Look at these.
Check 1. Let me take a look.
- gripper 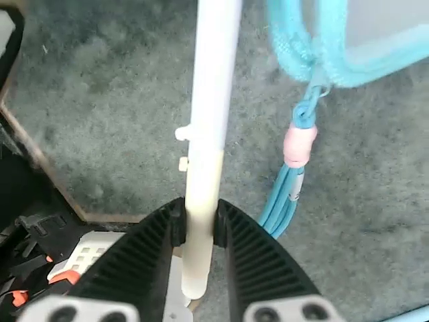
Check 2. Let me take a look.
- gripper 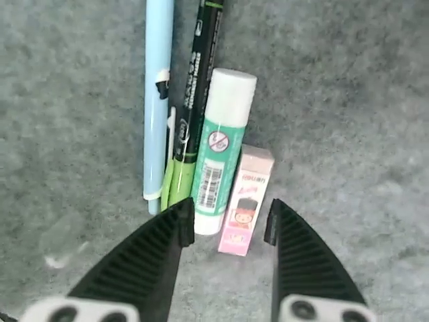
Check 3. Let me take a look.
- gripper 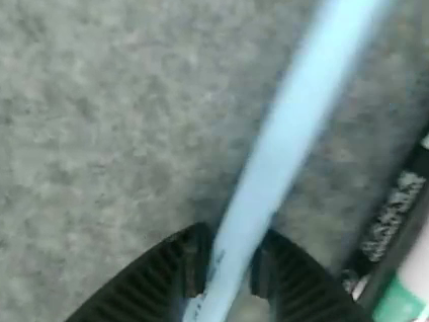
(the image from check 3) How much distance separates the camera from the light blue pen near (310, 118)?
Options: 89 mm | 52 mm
89 mm
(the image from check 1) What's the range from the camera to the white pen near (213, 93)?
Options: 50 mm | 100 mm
100 mm
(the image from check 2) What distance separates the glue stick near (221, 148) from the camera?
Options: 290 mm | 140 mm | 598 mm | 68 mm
140 mm
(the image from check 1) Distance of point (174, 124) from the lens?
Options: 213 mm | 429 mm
213 mm
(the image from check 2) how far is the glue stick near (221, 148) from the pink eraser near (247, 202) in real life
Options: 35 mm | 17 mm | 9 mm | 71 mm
35 mm
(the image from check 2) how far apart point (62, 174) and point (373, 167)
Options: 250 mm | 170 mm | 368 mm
170 mm
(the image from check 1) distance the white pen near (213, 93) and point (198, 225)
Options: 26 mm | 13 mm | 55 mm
55 mm
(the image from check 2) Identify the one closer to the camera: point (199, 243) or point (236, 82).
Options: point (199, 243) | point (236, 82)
point (236, 82)
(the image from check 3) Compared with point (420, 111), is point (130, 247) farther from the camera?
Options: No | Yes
Yes
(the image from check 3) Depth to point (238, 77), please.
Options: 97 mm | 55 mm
97 mm
